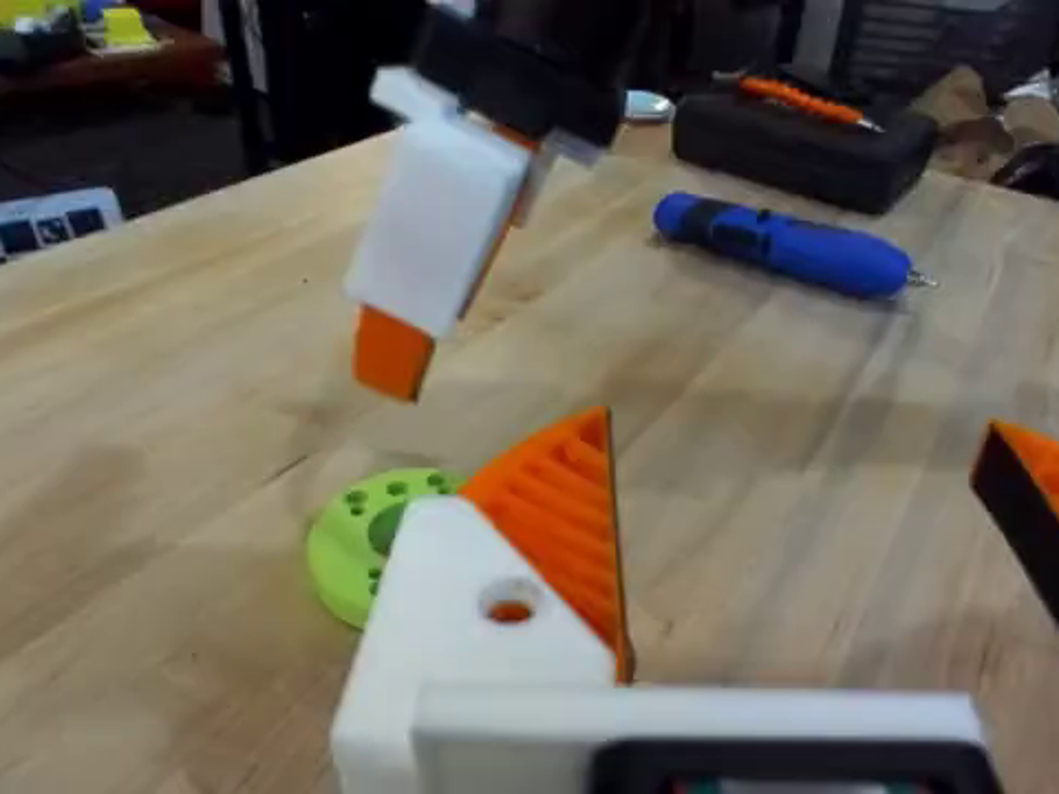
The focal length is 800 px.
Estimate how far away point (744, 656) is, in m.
0.35
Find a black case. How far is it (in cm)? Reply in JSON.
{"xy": [843, 164], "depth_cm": 74.3}
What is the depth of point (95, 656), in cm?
31.9
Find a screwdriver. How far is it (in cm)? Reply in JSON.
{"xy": [843, 261], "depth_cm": 60.2}
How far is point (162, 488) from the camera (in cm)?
39.7
